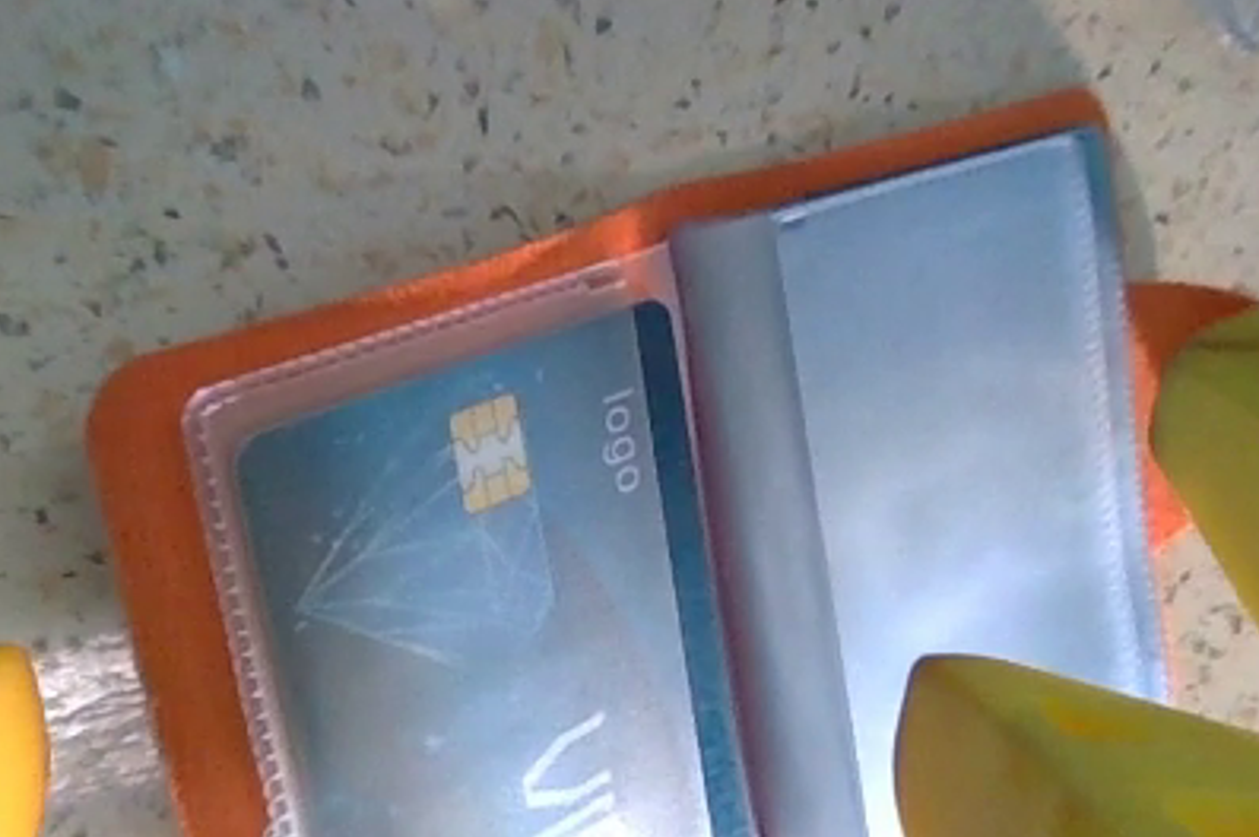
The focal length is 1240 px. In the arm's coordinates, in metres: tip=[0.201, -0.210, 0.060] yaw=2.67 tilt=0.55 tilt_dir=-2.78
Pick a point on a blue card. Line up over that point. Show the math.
Blue card: at (474, 537)
Going straight down, the gripper lands at: (346, 589)
Error right in the image ≈ 0.014 m
Error up in the image ≈ 0.003 m
Image right, in the arm's axes = (cos(yaw), sin(yaw)) = (cos(2.67), sin(2.67)) = (-0.891, 0.454)
Image up, in the arm's axes = (-sin(yaw), cos(yaw)) = (-0.454, -0.891)
Move = error right × image right + error up × image up = 0.014 × (-0.891, 0.454) + 0.003 × (-0.454, -0.891) = (-0.014, 0.004) m
Target = tip + move = (0.201, -0.210) + (-0.014, 0.004) = (0.187, -0.206) m
Length of the move = √((-0.014)² + 0.004²) = 0.015 m
Lined up already (within 0.02 m)? 0.015 < 0.02, so yes
